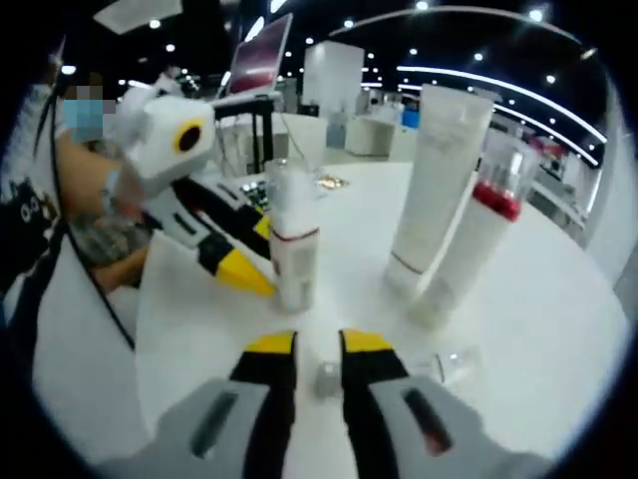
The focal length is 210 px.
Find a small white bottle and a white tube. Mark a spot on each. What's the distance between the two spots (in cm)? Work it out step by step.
Small white bottle: pixel (291, 192), depth ≈ 10.6 cm
White tube: pixel (455, 117), depth ≈ 10.4 cm
Difference in the image plane ≈ 12.4 cm
Depth difference = 10.6 - 10.4 = 0.2 cm
Total distance = √(difference in the image plane² + depth difference²) = √(12.4² + 0.2²) = 12.4 cm
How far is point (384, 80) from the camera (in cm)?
394.4
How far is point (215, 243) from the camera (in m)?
0.140
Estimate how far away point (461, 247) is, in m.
0.122
